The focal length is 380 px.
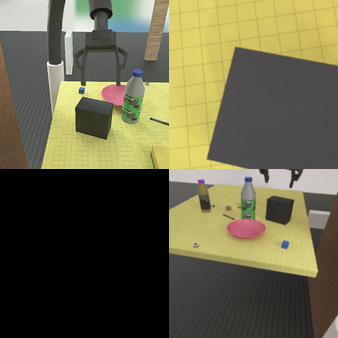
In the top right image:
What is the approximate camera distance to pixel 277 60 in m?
0.201

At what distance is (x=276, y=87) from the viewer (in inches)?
7.78

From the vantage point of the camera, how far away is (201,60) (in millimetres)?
312

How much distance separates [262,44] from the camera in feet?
1.014

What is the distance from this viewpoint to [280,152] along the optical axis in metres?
0.190

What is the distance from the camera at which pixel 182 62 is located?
0.313 meters
